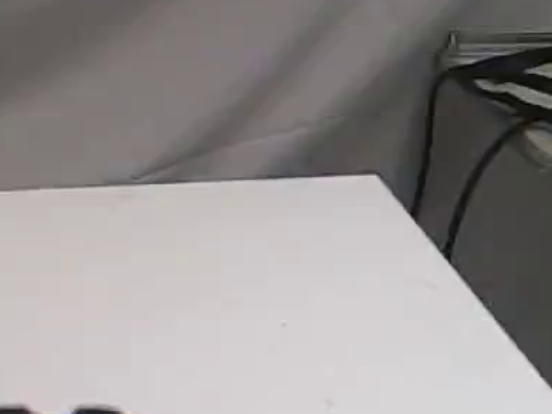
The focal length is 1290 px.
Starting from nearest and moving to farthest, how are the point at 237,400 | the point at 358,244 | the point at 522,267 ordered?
the point at 237,400 < the point at 358,244 < the point at 522,267

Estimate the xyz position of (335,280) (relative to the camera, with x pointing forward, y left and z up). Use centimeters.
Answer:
(64.6, -2.8, -3.6)

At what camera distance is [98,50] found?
1.320 m

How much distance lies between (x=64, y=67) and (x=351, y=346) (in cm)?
79.2

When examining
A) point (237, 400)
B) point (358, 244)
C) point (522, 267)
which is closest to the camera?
point (237, 400)

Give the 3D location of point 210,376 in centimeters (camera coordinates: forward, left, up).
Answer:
(55.9, 2.8, -7.3)

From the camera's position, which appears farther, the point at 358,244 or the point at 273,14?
the point at 273,14

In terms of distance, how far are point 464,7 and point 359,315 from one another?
36.07 inches

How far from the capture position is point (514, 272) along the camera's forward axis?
133.5cm

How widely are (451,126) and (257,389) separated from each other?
966 millimetres

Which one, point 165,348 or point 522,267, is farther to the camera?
point 522,267

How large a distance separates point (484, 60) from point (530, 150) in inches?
8.45

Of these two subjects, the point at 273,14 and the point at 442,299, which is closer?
the point at 442,299

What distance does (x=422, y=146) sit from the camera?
1548 millimetres

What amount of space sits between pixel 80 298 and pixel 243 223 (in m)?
0.120

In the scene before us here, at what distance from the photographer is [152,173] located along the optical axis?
4.637 feet

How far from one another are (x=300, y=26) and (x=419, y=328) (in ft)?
2.730

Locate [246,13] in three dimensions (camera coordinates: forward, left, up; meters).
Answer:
(1.370, 0.031, 0.203)

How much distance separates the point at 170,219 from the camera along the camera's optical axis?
69.5 centimetres

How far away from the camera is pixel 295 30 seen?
1.406m

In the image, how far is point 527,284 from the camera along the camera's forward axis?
1.308 meters

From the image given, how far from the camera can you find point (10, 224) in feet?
2.208

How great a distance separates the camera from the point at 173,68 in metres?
1.367
